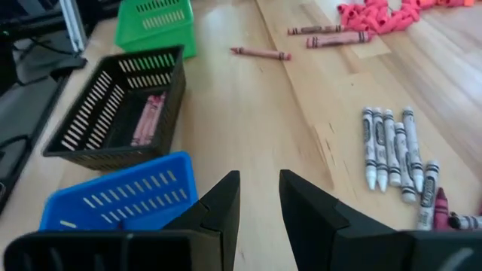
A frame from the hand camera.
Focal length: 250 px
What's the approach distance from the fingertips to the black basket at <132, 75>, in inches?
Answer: Roughly 9.3 in ahead of the tips.
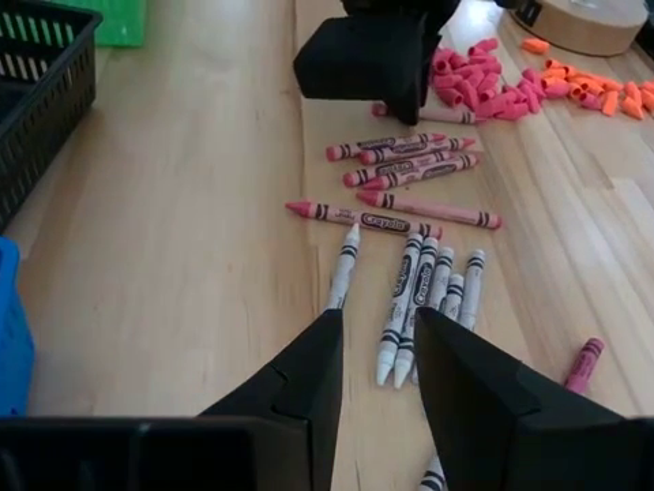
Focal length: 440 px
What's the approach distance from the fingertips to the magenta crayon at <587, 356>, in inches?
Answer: Roughly 3.8 in ahead of the tips.
